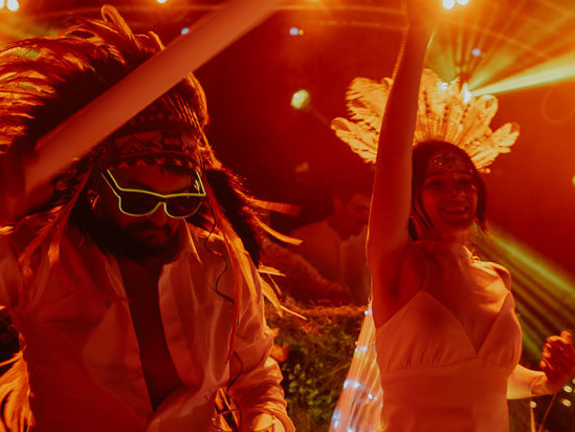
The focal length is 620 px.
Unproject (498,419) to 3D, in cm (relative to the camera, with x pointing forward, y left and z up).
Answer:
(243, -80, -78)

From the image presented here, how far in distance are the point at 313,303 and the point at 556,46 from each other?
5.30 m

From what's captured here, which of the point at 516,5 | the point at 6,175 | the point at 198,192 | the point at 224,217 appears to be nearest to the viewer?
the point at 6,175

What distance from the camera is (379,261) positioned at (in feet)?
8.22

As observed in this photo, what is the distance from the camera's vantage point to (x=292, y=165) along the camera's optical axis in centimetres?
861

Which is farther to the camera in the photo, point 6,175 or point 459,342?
point 459,342

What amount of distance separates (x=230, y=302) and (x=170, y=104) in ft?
2.11

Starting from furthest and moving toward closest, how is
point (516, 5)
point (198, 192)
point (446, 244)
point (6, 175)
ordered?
point (516, 5) → point (446, 244) → point (198, 192) → point (6, 175)

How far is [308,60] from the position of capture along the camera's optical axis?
8778 millimetres

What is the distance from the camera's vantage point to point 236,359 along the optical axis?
1.99 meters

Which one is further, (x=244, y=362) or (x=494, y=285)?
(x=494, y=285)

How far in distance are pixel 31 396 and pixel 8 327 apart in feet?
5.40

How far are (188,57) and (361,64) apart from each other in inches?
314

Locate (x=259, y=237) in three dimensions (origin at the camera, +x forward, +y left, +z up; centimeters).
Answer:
(223, 11, -8)

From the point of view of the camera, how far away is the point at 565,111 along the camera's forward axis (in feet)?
32.4

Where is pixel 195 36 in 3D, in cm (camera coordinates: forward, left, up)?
(135, 20, 39)

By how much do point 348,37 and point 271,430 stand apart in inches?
307

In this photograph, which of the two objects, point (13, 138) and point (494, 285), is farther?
point (494, 285)

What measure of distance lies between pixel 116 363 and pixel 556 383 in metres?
1.94

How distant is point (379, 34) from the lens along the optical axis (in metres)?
9.00

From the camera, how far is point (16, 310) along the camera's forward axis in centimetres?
168

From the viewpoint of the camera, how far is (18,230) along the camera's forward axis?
179 centimetres

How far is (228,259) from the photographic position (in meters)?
2.02
